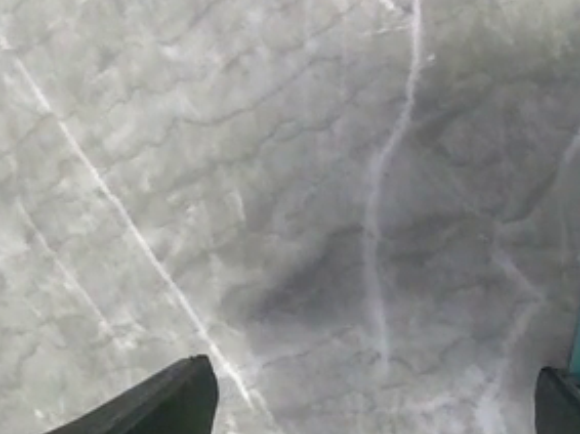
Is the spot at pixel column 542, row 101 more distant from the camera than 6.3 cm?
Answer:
yes
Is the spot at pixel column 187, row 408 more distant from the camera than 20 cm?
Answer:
no
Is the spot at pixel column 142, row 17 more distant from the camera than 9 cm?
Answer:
yes
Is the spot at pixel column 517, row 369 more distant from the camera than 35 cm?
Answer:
no
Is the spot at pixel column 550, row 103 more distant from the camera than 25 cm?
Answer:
no
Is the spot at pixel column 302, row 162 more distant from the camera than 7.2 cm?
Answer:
yes
